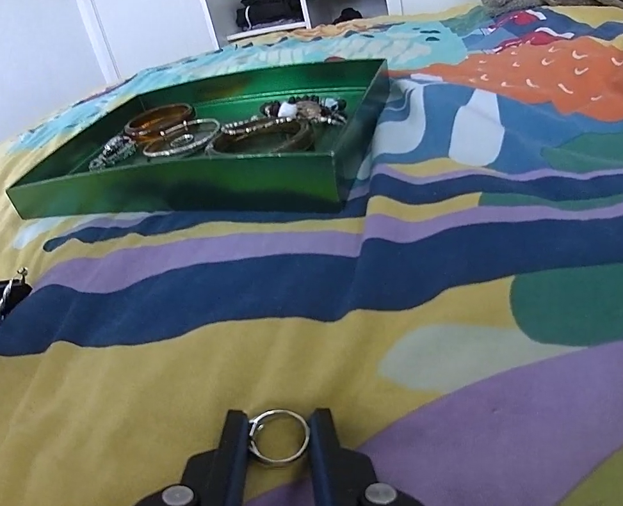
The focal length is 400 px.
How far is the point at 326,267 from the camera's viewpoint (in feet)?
0.530

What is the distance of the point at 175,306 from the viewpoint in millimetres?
162

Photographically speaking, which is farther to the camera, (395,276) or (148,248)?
(148,248)

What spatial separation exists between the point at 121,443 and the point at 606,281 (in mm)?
187

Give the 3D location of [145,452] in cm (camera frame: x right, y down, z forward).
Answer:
(-5.5, 6.5, 10.9)

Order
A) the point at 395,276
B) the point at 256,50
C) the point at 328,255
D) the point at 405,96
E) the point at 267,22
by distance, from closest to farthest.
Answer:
the point at 395,276, the point at 328,255, the point at 405,96, the point at 256,50, the point at 267,22

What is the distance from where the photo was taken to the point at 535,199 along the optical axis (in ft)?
0.530

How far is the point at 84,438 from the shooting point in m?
0.116

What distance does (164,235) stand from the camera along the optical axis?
20.7 centimetres

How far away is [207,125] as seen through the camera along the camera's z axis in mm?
339

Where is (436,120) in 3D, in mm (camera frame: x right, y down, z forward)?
(81, -88, 238)

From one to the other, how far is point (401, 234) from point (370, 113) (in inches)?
4.84

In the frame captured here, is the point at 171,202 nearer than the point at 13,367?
No

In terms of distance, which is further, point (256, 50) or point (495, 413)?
point (256, 50)

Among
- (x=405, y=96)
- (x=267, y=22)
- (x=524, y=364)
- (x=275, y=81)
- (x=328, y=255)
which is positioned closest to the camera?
(x=524, y=364)

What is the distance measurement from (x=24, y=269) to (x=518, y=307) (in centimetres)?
27.6

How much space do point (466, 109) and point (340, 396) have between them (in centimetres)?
20.7

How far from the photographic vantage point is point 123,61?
213.9cm

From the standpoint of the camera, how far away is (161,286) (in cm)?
17.5

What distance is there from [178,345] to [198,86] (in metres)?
0.352

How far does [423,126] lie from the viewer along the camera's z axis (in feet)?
0.789

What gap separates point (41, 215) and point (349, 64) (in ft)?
1.015

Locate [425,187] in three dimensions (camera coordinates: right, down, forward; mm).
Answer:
(56, -33, 187)
